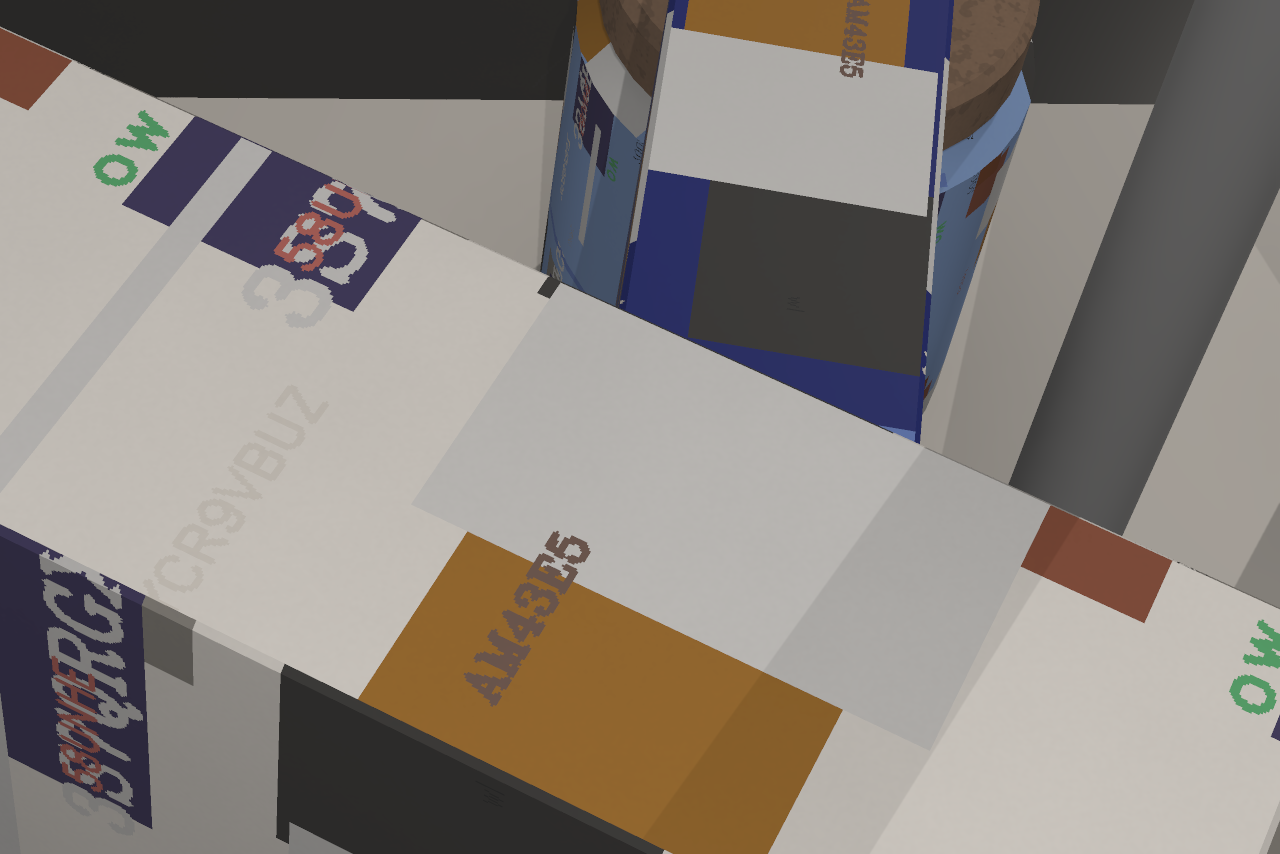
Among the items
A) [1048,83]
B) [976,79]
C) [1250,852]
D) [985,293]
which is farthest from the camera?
[1048,83]

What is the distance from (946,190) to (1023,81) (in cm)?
3.0

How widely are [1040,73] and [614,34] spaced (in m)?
0.174

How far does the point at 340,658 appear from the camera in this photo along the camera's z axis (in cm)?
28.4

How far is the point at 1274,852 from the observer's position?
504 millimetres

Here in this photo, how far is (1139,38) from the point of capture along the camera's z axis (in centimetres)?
63.9

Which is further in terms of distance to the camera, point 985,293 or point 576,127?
point 985,293

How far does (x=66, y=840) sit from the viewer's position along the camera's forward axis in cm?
33.8

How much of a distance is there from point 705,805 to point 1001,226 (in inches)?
13.29

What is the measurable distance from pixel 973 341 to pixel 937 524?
28.1 cm

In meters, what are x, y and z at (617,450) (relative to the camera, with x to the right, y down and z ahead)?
(-0.002, 0.003, 0.304)

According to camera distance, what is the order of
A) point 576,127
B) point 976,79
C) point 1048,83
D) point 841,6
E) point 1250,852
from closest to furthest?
point 1250,852 → point 841,6 → point 976,79 → point 576,127 → point 1048,83

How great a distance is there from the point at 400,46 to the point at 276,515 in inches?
13.01

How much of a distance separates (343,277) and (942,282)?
21.6 cm

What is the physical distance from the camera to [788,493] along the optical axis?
303 mm

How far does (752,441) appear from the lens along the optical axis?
1.006ft

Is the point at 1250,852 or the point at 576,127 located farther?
the point at 576,127

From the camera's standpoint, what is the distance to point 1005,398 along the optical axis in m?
0.572

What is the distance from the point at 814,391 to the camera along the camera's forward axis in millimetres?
344

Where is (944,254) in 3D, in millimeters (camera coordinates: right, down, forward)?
(54, -31, 502)

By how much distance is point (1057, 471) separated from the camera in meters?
0.374

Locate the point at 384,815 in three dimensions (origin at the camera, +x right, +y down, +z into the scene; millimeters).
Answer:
(-27, 41, 296)
